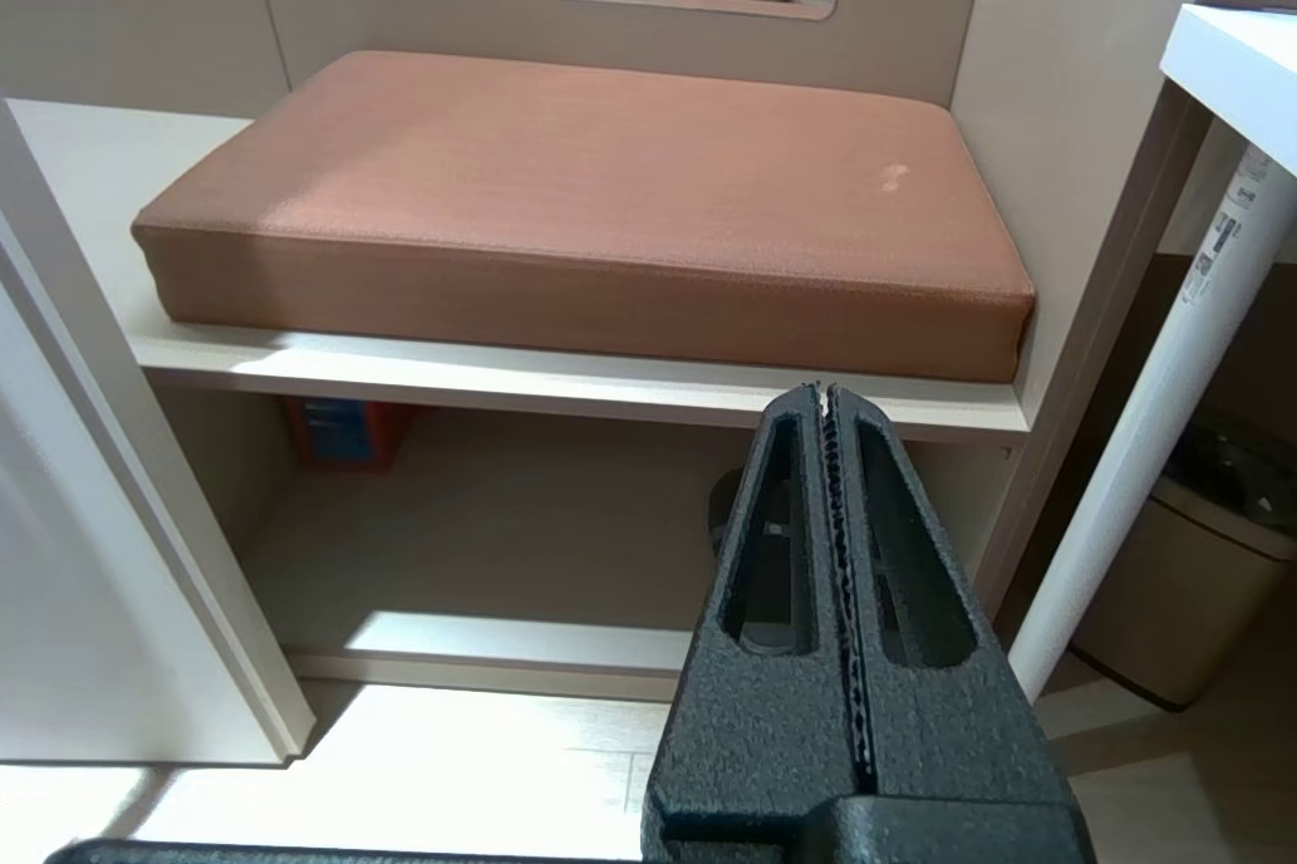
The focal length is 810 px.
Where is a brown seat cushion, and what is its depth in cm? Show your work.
Location: (463, 199)
Endpoints: (179, 179), (1011, 240)
Span in the image = √((1011 - 179)² + (240 - 179)²) = 834 px
Real span ≈ 66.0 cm
Distance from the camera = focal length · real span / span in the image = 810 · 66.0 / 834 = 64.1 cm
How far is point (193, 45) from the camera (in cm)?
90.1
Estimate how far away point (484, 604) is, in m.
0.890
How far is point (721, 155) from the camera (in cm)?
74.0
